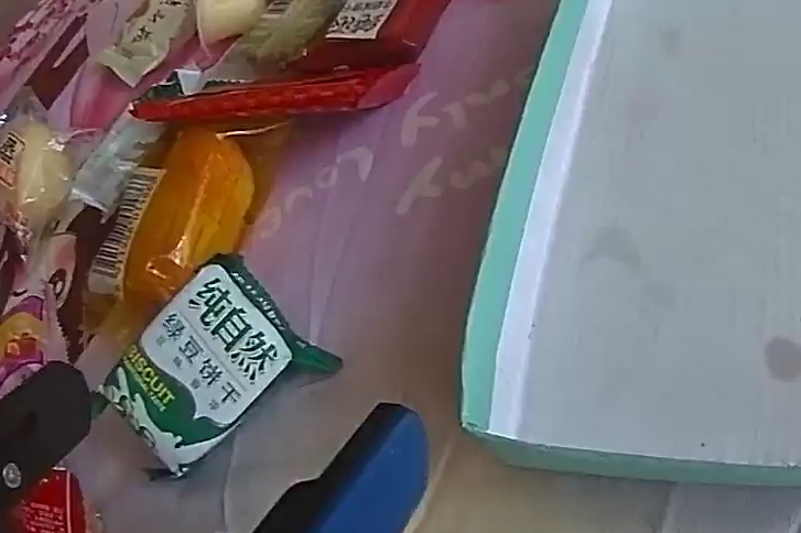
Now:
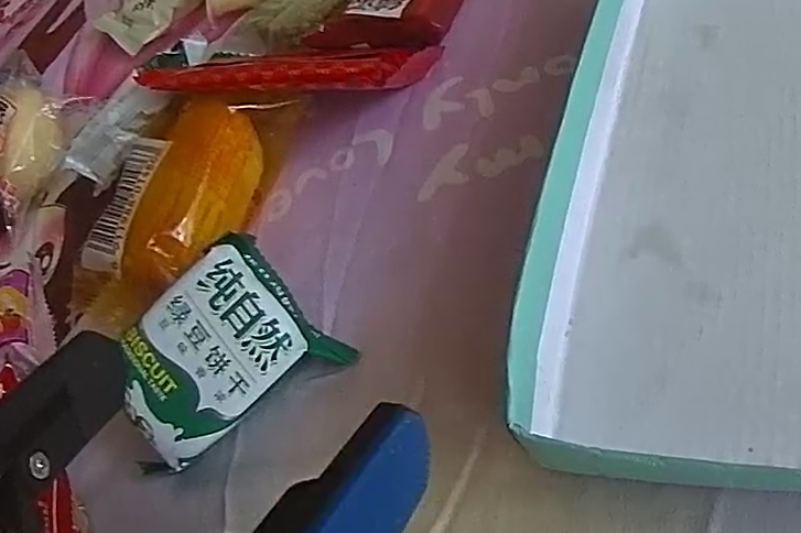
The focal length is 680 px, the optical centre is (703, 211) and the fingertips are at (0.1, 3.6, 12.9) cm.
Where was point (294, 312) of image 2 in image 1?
[280, 324]
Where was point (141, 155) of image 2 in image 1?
[139, 184]
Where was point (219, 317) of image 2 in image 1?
[210, 332]
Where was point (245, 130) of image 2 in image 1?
[234, 155]
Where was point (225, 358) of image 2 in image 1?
[217, 370]
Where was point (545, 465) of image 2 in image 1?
[510, 462]
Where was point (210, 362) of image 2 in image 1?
[203, 374]
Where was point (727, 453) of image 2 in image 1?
[679, 449]
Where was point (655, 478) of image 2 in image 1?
[611, 473]
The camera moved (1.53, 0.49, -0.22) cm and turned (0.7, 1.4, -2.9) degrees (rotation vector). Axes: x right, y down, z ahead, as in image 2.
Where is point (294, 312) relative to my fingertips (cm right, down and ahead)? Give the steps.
Same point in image 1: (280, 324)
Lens distortion: too large to triangulate
Depth by eye ≈ 17.1 cm
Right of the camera ≈ -11.9 cm
Down from the camera ≈ 2.9 cm
Offset = (right, down, depth) − fingertips = (-11.9, 2.9, 17.1) − (0.1, 3.6, 12.9) = (-12.0, -0.7, 4.2) cm
Between the fingers? no
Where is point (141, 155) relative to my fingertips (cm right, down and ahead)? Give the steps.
Same point in image 1: (139, 184)
Lens distortion: too large to triangulate
Depth by eye ≈ 17.5 cm
Right of the camera ≈ -19.5 cm
Down from the camera ≈ -1.9 cm
Offset = (right, down, depth) − fingertips = (-19.5, -1.9, 17.5) − (0.1, 3.6, 12.9) = (-19.6, -5.5, 4.6) cm
Between the fingers? no
